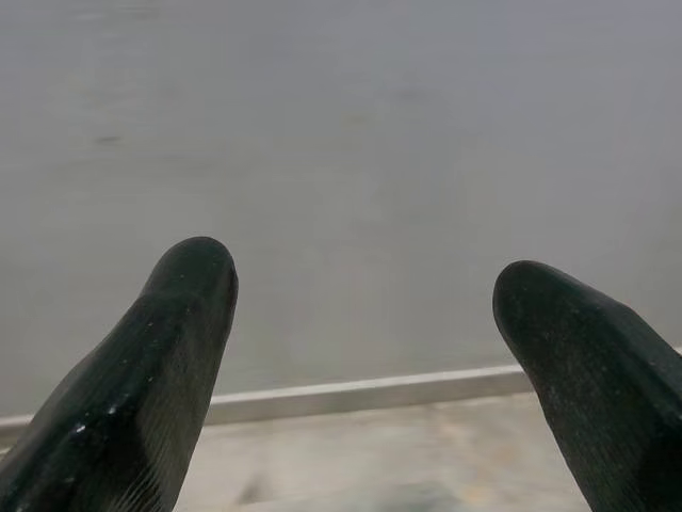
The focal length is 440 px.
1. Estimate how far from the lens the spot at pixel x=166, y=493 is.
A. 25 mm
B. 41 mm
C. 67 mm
C
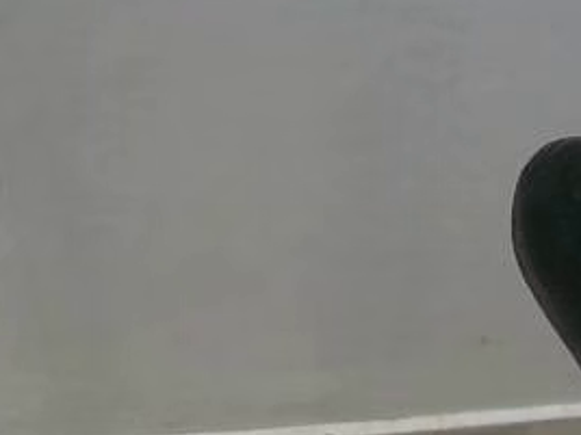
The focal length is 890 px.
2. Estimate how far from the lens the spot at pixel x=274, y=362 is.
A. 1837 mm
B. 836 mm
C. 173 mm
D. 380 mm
B
